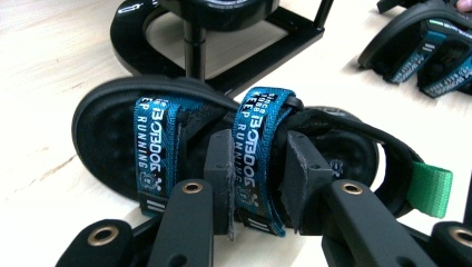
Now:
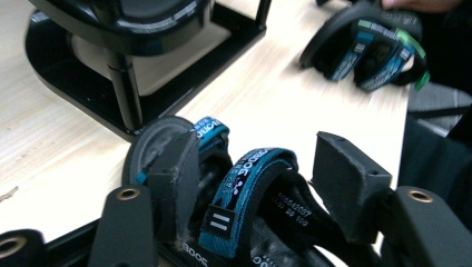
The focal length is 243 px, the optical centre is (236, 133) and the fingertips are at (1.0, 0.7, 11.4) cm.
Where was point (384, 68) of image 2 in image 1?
[455, 71]
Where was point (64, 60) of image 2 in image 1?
[140, 45]
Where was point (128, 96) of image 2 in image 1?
[197, 70]
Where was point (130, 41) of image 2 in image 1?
[209, 14]
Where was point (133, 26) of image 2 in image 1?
[212, 1]
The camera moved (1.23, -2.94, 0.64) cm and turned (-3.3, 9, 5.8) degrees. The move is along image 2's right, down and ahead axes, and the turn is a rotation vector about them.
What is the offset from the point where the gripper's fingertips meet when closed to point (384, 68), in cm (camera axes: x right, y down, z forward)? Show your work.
Match in image 1: (455, 71)
Lens distortion: small
With the camera's turn undone = (455, 71) rotated by (3.3, -9, -5.8) degrees = (390, 46)
Parallax in y = 46 - 68 = -22 px
Pixels from centre = 46 - 133 = -87 px
Depth = (focal length * move down - pixels from centre * move ahead) / parallax = (243 * (-2.94) - (-87) * 0.64) / (-22) = (-714.42 - (-55.68)) / (-22) = -658.74 / (-22) = 29.9 cm
Right of the camera ~ 18.5 cm
Down from the camera ~ -8.1 cm
Offset = (right, down, depth) - fingertips = (18.5, -8.1, 29.9) - (1.0, 0.7, 11.4) = (17.5, -8.8, 18.5) cm
If I closed now, would that point be between the fingertips? no
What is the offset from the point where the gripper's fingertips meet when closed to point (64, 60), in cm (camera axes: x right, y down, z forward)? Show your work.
Match in image 1: (140, 45)
Lens distortion: small
With the camera's turn undone = (140, 45) rotated by (3.3, -9, -5.8) degrees = (79, 34)
Parallax in y = 34 - 60 = -26 px
Pixels from centre = 34 - 133 = -99 px
Depth = (focal length * move down - pixels from centre * move ahead) / parallax = (243 * (-2.94) - (-99) * 0.64) / (-26) = (-714.42 - (-63.36)) / (-26) = -651.06 / (-26) = 25.0 cm
Right of the camera ~ -18.0 cm
Down from the camera ~ -7.6 cm
Offset = (right, down, depth) - fingertips = (-18.0, -7.6, 25.0) - (1.0, 0.7, 11.4) = (-19.0, -8.3, 13.6) cm
If I closed now, would that point be between the fingertips? no
